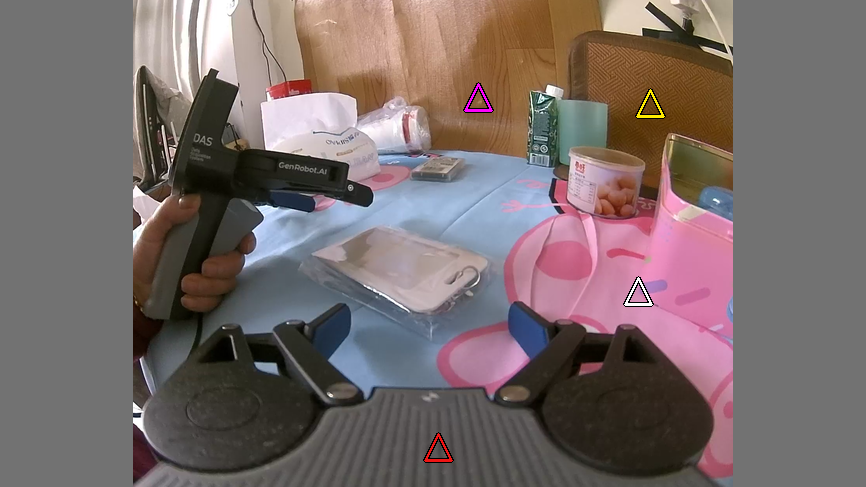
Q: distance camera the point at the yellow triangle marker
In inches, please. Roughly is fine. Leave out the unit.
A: 13
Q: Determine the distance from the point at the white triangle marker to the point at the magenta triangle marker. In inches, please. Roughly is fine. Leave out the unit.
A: 18
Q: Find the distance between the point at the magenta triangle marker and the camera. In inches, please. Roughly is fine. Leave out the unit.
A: 20
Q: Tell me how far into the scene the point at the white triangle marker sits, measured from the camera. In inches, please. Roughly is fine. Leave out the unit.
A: 6
